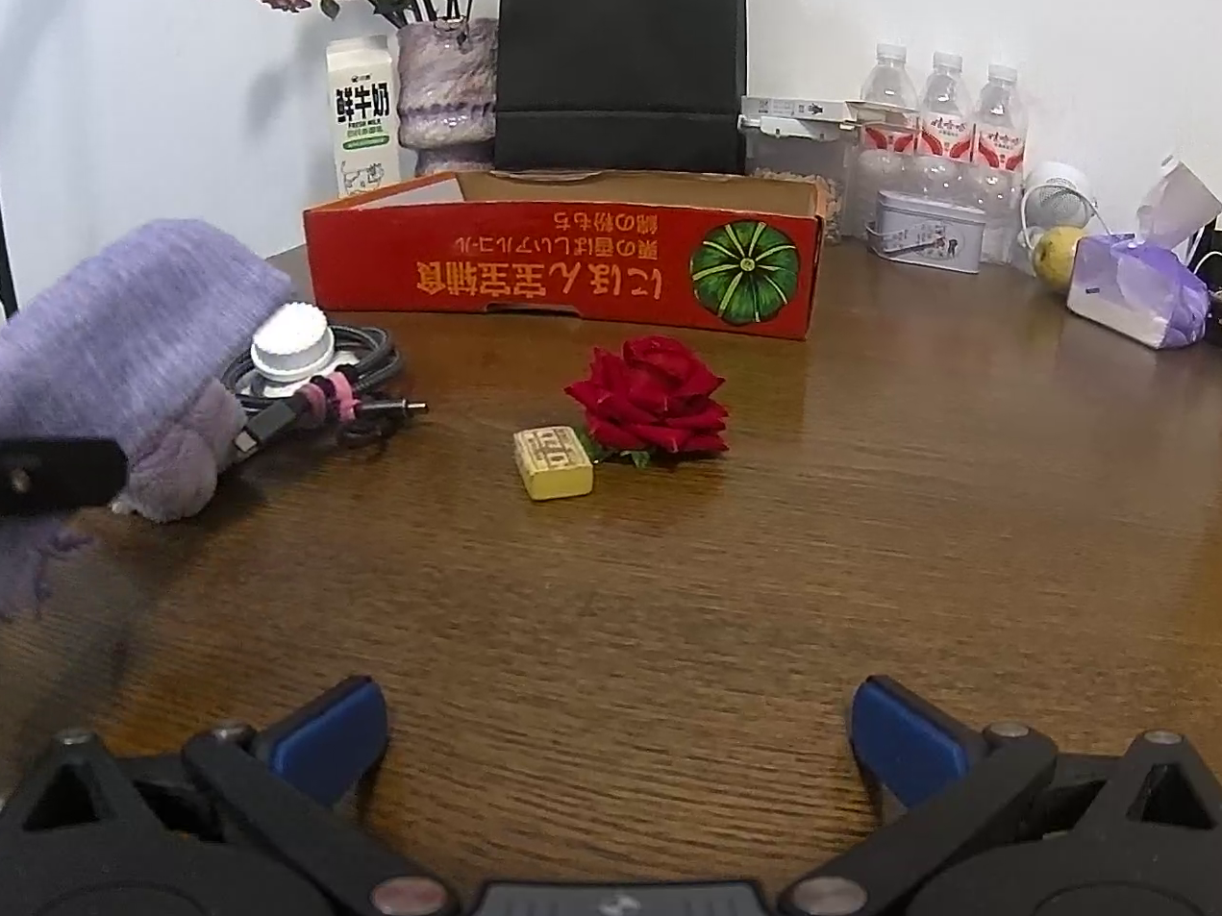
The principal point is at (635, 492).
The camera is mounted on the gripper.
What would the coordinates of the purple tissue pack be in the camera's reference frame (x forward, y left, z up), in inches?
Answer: 17.9, -16.4, 7.5
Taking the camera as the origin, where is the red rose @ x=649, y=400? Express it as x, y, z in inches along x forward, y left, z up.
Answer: 9.7, -0.4, 1.6
